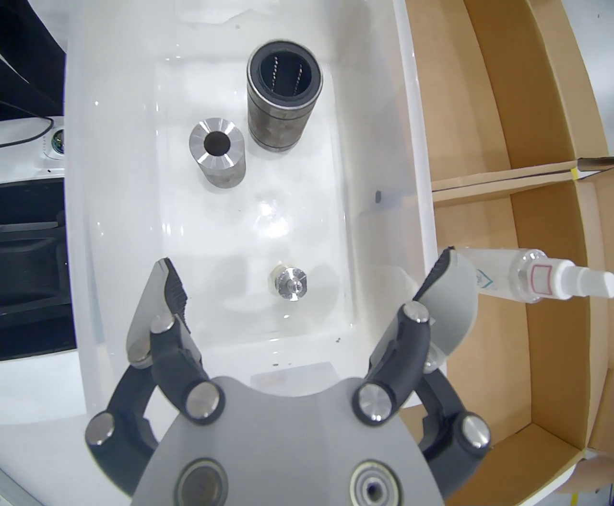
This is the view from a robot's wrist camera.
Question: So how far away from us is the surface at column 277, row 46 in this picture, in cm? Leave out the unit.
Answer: 15.0

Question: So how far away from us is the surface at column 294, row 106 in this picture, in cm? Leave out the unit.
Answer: 15.1

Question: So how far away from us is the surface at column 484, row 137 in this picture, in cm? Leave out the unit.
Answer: 25.7

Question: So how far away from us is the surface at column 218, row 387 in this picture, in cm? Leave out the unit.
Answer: 5.8

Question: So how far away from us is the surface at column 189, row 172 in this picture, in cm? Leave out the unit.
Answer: 20.5

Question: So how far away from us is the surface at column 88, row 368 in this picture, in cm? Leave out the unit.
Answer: 10.6

